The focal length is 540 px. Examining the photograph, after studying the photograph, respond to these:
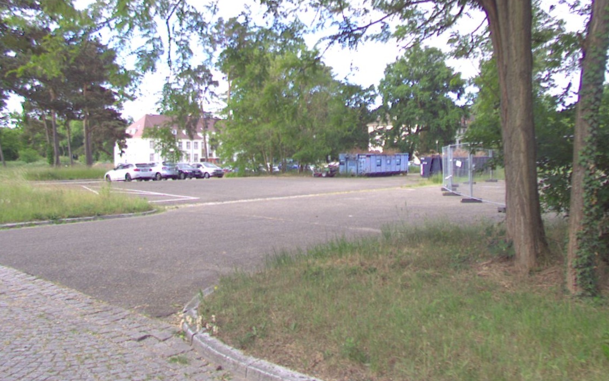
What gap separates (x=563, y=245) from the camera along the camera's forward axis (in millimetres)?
6204

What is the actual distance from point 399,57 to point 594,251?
3.91 m

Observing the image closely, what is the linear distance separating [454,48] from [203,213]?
9.48 m

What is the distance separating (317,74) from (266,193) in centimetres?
1920

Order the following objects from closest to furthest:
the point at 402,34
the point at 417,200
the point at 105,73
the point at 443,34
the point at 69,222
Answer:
the point at 105,73 → the point at 443,34 → the point at 402,34 → the point at 69,222 → the point at 417,200

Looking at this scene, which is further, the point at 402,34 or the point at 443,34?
the point at 402,34

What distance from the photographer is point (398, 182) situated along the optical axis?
3751cm

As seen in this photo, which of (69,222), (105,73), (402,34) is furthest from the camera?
(69,222)

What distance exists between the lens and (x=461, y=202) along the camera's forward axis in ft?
64.4

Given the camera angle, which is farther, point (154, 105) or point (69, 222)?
point (69, 222)

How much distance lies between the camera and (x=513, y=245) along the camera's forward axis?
6.88 m

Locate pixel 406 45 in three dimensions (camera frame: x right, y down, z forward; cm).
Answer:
(181, -249, 946)

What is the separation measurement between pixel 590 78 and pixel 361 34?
8.90ft

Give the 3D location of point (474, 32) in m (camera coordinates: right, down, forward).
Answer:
(2.77, -2.50, 8.74)

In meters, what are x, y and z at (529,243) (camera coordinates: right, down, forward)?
(2.39, 0.53, 5.85)

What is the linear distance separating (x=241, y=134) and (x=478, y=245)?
40158 millimetres

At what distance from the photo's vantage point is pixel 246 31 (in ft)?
18.2

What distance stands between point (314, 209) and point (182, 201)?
21.7ft

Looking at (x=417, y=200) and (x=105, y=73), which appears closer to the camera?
(x=105, y=73)

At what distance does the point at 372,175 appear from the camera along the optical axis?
4111 cm

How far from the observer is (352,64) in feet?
22.4

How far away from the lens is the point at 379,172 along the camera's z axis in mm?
41727

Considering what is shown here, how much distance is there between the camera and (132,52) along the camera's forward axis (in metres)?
4.64
